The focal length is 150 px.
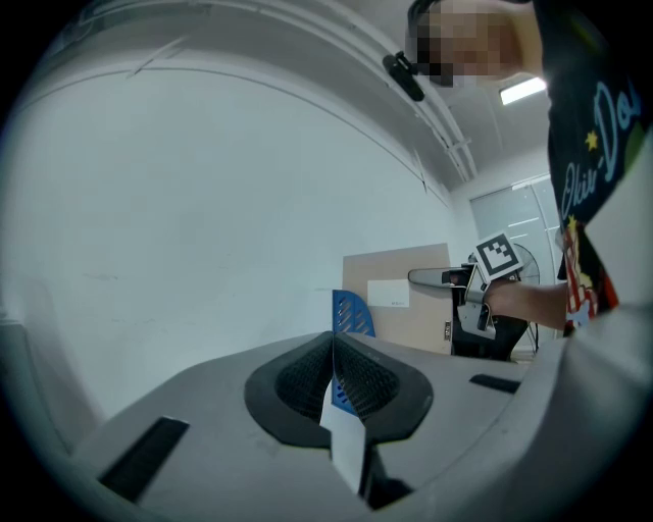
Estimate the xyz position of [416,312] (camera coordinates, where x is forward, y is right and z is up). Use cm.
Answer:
(26.3, 17.1, -10.1)

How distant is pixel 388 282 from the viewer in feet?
1.029

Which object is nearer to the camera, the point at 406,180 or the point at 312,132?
the point at 312,132

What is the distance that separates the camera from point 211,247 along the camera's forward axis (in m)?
0.392

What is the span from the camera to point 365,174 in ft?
2.737

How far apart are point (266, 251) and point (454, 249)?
2.193 metres

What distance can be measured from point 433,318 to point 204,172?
73.6 centimetres

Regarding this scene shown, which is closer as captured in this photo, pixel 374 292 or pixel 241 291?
pixel 374 292

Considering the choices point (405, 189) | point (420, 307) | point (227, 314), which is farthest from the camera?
point (405, 189)

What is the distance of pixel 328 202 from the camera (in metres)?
0.651

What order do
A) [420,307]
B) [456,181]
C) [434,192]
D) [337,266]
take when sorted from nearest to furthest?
[420,307]
[337,266]
[434,192]
[456,181]

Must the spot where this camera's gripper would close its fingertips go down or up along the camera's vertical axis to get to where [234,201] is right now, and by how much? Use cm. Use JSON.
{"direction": "up", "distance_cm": 24.6}

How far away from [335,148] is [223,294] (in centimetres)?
85.7

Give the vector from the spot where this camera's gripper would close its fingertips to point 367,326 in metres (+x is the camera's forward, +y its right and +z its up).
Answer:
(0.205, 0.080, -0.093)

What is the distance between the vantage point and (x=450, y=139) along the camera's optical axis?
1264 mm

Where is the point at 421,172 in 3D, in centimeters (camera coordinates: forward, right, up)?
(143.3, 105.5, 98.0)

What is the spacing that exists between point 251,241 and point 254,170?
269mm

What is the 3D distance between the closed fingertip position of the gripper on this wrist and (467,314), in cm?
23.4

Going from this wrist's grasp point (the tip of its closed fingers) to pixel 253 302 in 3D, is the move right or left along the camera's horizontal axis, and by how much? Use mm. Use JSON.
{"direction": "left", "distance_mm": 236}

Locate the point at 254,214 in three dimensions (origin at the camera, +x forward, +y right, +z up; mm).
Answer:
(475, -244, 152)

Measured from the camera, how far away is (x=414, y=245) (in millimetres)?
1035

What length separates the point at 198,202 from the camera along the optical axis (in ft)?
1.240

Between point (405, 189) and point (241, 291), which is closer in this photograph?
point (241, 291)

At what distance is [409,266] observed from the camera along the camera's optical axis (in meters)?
0.288

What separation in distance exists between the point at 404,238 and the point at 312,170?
2.347 feet

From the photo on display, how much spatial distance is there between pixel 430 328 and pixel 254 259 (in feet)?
1.612

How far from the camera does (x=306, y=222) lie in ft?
1.905
